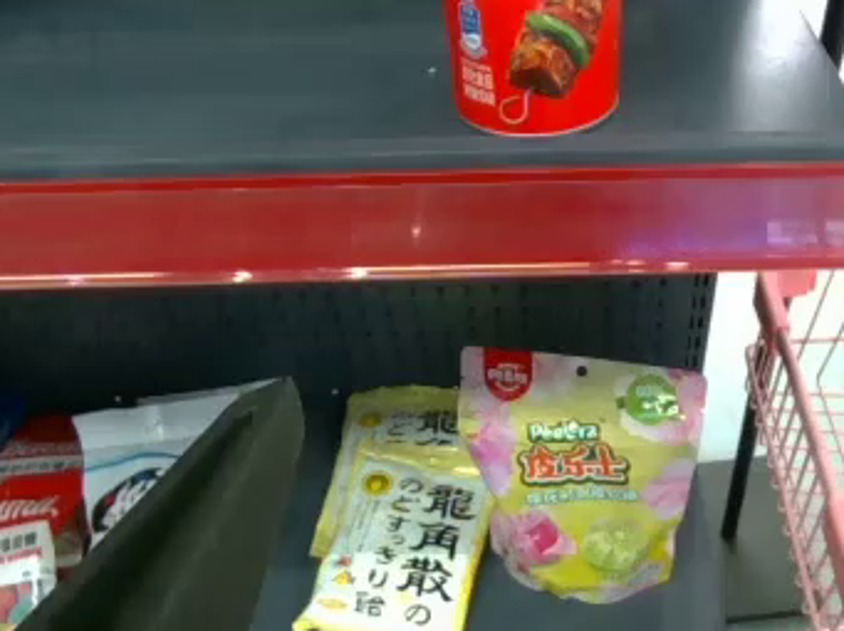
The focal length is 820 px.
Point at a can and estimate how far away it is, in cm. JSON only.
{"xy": [535, 38], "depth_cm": 29.3}
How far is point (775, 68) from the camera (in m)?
0.366
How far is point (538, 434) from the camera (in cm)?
58.4
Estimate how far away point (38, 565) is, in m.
0.662
